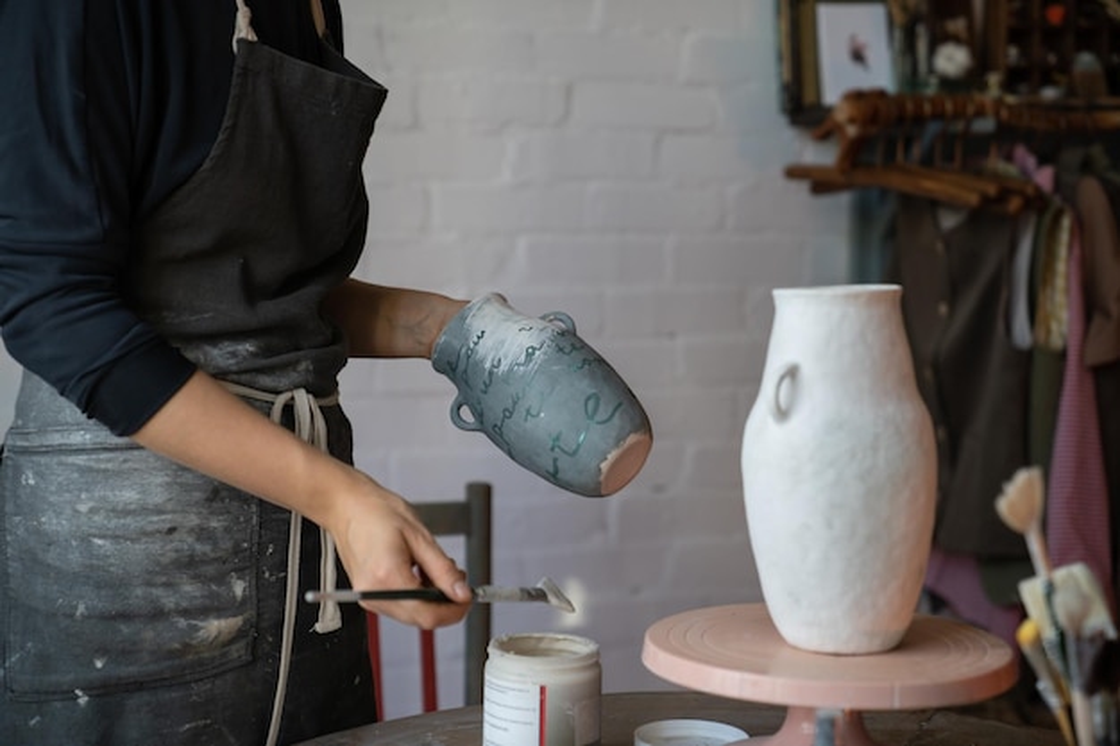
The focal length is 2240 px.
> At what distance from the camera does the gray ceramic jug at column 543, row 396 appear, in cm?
203.9 cm
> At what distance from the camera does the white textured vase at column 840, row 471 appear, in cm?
182.3 cm
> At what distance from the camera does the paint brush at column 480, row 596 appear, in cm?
188.2 cm
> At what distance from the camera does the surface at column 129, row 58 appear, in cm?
195.6 cm
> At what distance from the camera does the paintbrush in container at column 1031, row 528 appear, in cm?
153.2 cm
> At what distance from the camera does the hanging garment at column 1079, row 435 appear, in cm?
334.5 cm
